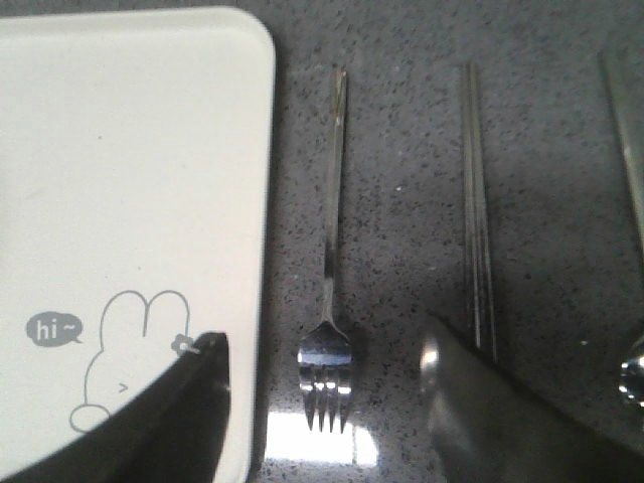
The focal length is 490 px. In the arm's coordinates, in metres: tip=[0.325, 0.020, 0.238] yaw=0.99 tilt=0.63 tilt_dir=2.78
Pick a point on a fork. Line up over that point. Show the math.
Fork: pixel (325, 357)
Where the gripper would land: (373, 360)
Gap right in the picture ~ -0.021 m
Gap up in the picture ~ 0.002 m
Picture right, in the arm's axes = (cos(yaw), sin(yaw)) = (cos(0.99), sin(0.99)) = (0.549, 0.836)
Picture up, in the arm's axes = (-sin(yaw), cos(yaw)) = (-0.836, 0.549)
Move = gap right * picture right + gap up * picture up = -0.021 * (0.549, 0.836) + 0.002 * (-0.836, 0.549) = (-0.013, -0.016) m
Target = tip + move = (0.325, 0.020) + (-0.013, -0.016) = (0.312, 0.004) m
Distance to move = sqrt((-0.013)**2 + (-0.016)**2) = 0.021 m
Lined up to begin with (within 0.02 m)? 0.021 >= 0.02, so no
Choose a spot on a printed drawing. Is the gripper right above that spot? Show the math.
Printed drawing: pixel (144, 334)
Where the gripper would land: (373, 360)
Gap right in the picture ~ -0.115 m
Gap up in the picture ~ 0.015 m
Picture right, in the arm's axes = (cos(yaw), sin(yaw)) = (cos(0.99), sin(0.99)) = (0.549, 0.836)
Picture up, in the arm's axes = (-sin(yaw), cos(yaw)) = (-0.836, 0.549)
Move = gap right * picture right + gap up * picture up = -0.115 * (0.549, 0.836) + 0.015 * (-0.836, 0.549) = (-0.076, -0.088) m
Target = tip + move = (0.325, 0.020) + (-0.076, -0.088) = (0.249, -0.068) m
Distance to move = sqrt((-0.076)**2 + (-0.088)**2) = 0.116 m
Lined up (within 0.02 m)? 0.116 >= 0.02, so no
